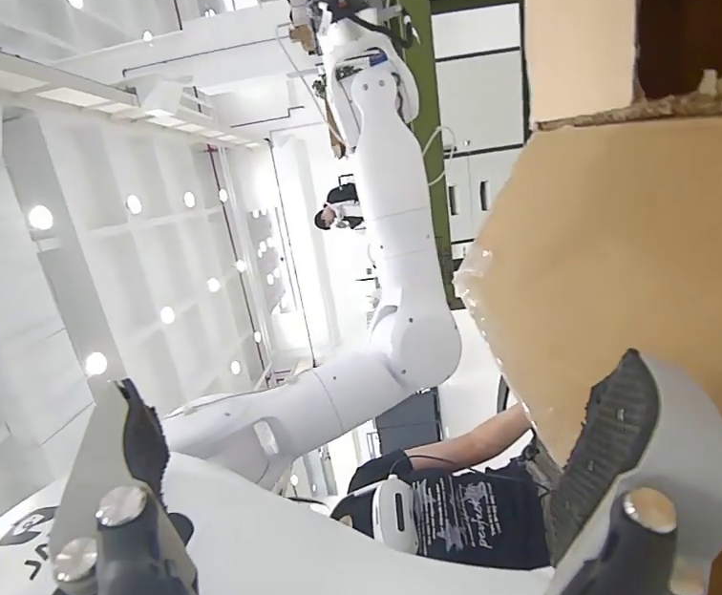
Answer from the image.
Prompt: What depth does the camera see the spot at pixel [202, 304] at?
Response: 7.04 m.

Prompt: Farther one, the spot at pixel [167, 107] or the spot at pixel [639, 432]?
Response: The spot at pixel [167, 107].

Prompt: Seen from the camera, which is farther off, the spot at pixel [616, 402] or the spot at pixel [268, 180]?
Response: The spot at pixel [268, 180].

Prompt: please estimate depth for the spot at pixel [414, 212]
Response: 0.55 m.

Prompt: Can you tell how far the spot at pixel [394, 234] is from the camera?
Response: 0.55 m.

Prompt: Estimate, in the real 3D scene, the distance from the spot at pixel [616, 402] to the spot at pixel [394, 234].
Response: 0.48 m.

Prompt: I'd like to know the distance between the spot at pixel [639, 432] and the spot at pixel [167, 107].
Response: 7.05 m.

